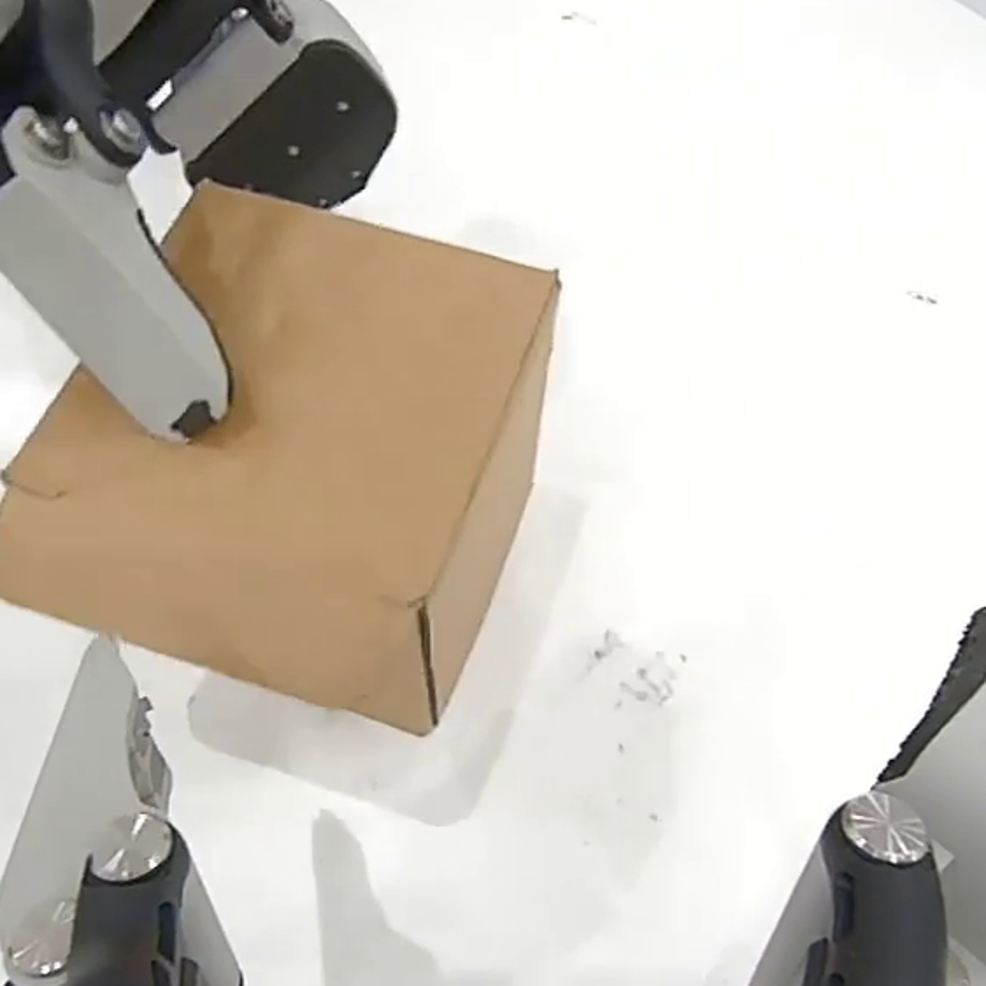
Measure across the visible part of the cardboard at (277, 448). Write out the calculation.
Physical size ≈ 9.6 cm
Endpoints: (207, 667), (352, 219)
Size in the image = √((352 − 207)² + (667 − 219)²) = 471 px
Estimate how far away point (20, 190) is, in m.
0.13
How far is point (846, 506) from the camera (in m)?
0.24
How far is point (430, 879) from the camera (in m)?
0.20
